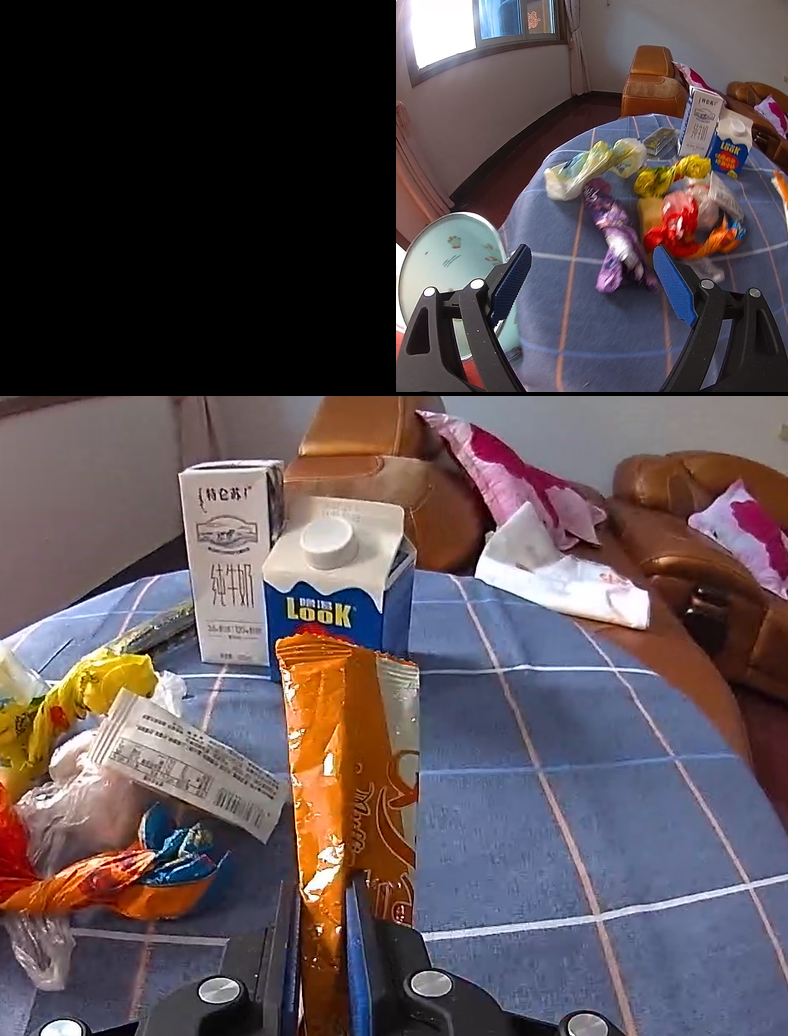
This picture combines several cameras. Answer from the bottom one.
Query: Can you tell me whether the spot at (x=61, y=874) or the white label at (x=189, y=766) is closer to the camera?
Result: The spot at (x=61, y=874).
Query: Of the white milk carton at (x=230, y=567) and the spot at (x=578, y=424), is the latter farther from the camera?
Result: Yes.
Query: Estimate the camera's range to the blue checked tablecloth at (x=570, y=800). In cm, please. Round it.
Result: About 25 centimeters.
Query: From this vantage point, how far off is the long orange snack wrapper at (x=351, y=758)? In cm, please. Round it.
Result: About 13 centimeters.
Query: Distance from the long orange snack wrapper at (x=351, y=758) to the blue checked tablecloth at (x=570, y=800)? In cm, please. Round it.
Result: About 15 centimeters.
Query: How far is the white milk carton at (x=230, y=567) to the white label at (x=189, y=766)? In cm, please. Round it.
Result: About 15 centimeters.
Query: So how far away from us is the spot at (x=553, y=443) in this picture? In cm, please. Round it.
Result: About 215 centimeters.
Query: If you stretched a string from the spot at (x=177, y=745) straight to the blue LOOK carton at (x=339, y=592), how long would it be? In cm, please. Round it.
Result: About 12 centimeters.
